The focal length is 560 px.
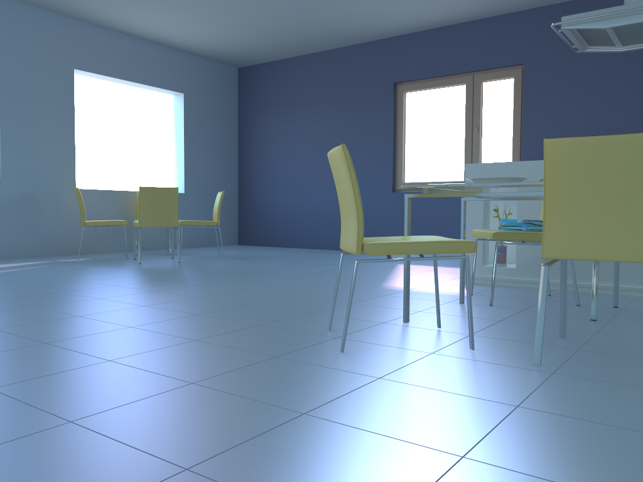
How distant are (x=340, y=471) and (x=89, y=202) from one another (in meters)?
5.75

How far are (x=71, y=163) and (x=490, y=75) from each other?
14.8 feet

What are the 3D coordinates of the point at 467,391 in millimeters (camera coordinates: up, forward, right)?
(-400, 1474, 386)

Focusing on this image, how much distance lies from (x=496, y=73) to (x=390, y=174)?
5.15 ft

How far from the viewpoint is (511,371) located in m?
1.66

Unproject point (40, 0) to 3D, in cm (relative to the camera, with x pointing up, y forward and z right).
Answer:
(232, 538, -271)

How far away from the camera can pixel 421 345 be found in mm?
1989

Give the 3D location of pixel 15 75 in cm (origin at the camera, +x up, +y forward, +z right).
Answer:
(161, 541, -297)

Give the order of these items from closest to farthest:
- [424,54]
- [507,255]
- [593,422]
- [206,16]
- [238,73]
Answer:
[593,422] < [507,255] < [206,16] < [424,54] < [238,73]

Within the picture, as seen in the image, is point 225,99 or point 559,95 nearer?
point 559,95

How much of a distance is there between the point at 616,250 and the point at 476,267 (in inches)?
81.1

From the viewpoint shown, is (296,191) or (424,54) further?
(296,191)

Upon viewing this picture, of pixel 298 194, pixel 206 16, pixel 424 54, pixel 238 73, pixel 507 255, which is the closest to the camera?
pixel 507 255

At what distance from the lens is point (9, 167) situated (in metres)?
5.40

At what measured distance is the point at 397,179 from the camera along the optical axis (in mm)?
6486

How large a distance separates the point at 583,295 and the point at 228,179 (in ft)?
18.0

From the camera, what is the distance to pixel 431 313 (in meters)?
2.62

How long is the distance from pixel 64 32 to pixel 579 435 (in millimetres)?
6191

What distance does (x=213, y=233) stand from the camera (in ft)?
24.9

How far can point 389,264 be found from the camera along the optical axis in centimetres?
511

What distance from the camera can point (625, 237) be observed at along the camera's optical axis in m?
1.60

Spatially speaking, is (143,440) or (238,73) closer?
(143,440)

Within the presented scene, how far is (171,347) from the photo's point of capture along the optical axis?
1940 millimetres
